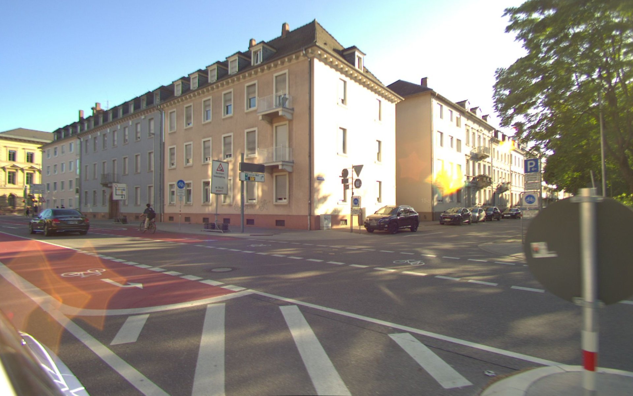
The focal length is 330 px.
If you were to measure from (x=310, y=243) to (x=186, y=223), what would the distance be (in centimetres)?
1931

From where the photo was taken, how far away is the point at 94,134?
42.8 meters

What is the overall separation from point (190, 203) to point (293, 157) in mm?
12720

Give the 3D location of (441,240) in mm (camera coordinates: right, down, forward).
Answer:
(6192, 2027, 15654)

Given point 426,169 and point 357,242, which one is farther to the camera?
point 426,169

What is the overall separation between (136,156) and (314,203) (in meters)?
25.1

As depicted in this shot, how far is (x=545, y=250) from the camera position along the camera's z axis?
37.1 ft

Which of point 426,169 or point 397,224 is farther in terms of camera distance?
point 426,169

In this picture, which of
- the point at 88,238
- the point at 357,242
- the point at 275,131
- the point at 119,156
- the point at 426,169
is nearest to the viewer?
the point at 357,242

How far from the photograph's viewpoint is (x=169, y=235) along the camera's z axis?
17931mm

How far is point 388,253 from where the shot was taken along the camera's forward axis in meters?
10.4

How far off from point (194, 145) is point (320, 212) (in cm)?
1449

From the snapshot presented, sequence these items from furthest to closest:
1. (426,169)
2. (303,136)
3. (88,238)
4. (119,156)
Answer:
1. (119,156)
2. (426,169)
3. (303,136)
4. (88,238)

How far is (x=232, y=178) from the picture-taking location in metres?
25.5

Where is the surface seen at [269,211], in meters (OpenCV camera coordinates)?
(-2.91, 0.96, 23.02)

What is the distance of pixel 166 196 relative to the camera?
31.8 m

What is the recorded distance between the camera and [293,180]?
21.7 meters

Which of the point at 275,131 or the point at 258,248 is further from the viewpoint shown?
the point at 275,131

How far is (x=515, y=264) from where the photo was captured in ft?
27.7

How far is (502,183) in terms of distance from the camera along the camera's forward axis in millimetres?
53304

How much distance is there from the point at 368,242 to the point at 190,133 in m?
21.4

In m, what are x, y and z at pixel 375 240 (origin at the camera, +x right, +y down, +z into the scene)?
(3.04, 2.03, 15.72)

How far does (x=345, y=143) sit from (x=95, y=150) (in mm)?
36314
